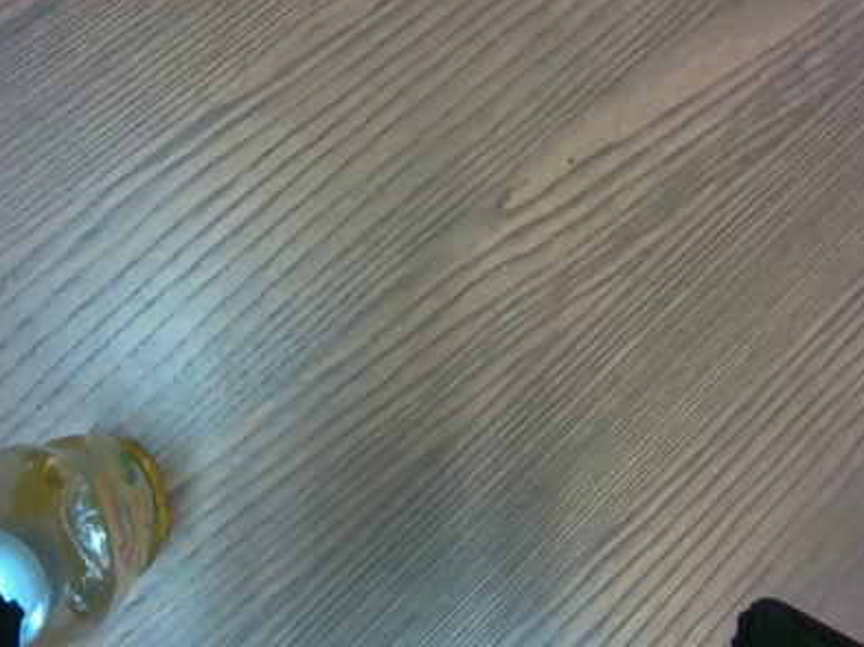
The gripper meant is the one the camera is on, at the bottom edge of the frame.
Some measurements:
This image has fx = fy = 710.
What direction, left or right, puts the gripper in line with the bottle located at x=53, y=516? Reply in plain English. To reach the bottle located at x=53, y=516, the hand has to go left.
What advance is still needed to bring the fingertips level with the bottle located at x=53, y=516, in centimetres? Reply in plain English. Along the tool axis, the bottle located at x=53, y=516 sits beyond the tool tip by 8.3 centimetres.
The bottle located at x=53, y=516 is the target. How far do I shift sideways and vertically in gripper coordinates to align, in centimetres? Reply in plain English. To center the bottle located at x=53, y=516 on the tool axis, the gripper moves 9.1 centimetres to the left and 4.2 centimetres down.
